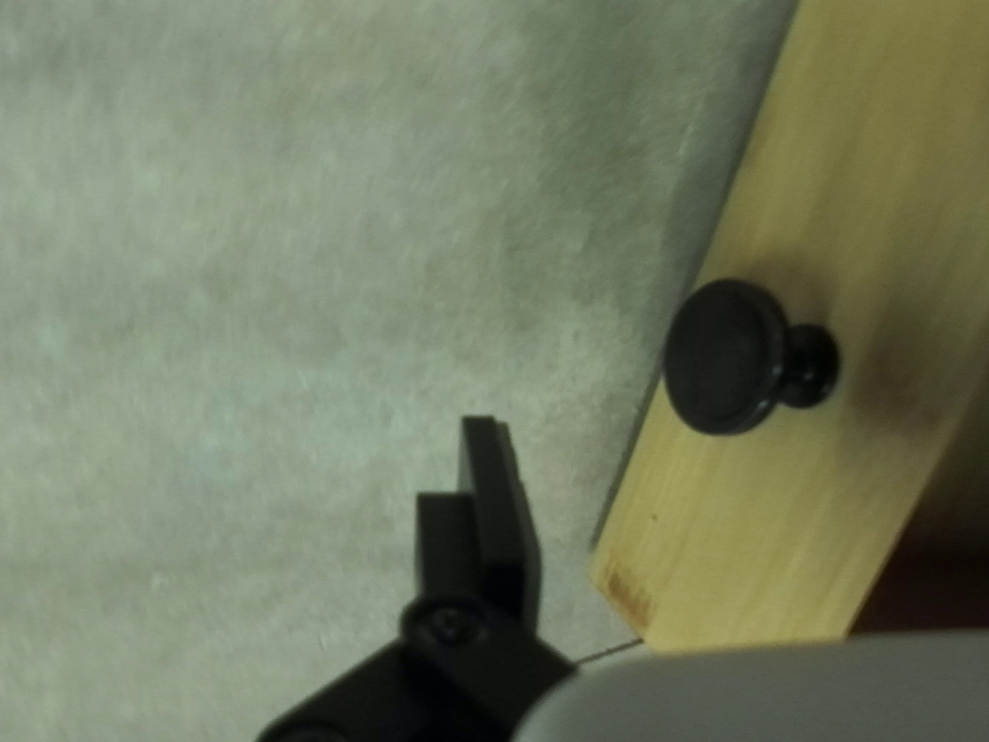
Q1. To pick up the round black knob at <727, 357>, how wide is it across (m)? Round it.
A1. I'd say 0.03 metres.

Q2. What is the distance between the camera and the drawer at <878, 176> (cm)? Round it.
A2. Roughly 18 centimetres from the viewpoint.

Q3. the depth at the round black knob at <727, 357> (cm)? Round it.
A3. Approximately 18 centimetres.

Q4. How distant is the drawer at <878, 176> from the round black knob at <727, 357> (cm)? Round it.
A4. Roughly 4 centimetres.

